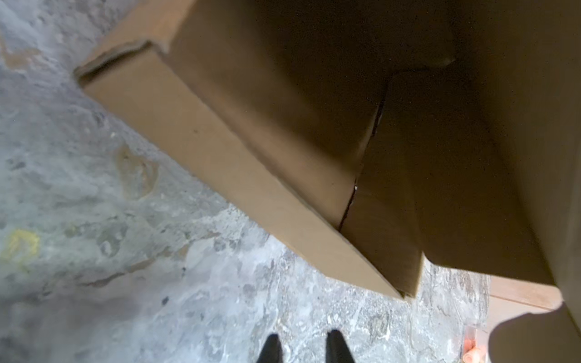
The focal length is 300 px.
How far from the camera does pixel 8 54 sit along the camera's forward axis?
8.0 cm

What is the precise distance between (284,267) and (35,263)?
0.098 m

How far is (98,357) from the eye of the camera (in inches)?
3.84

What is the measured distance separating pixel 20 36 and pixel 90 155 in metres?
0.032

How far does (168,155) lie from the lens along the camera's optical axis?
10.9cm

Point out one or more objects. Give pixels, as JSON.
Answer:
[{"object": "tray", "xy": [255, 176]}]

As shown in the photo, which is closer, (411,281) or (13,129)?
(13,129)

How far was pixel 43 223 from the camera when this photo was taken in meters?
0.087

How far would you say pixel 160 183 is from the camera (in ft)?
0.358

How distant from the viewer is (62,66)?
88 millimetres

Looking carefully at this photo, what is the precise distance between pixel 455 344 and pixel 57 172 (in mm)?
472

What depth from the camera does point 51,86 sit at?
0.086 m

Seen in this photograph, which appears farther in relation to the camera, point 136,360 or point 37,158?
point 136,360

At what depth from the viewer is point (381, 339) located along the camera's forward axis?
0.240m

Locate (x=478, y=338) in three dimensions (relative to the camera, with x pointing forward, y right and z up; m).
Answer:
(0.506, 0.317, -0.247)

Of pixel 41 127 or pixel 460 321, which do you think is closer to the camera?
pixel 41 127

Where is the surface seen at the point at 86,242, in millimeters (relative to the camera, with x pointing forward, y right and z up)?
(94, -60, -17)

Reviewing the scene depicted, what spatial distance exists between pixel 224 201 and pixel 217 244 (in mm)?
16
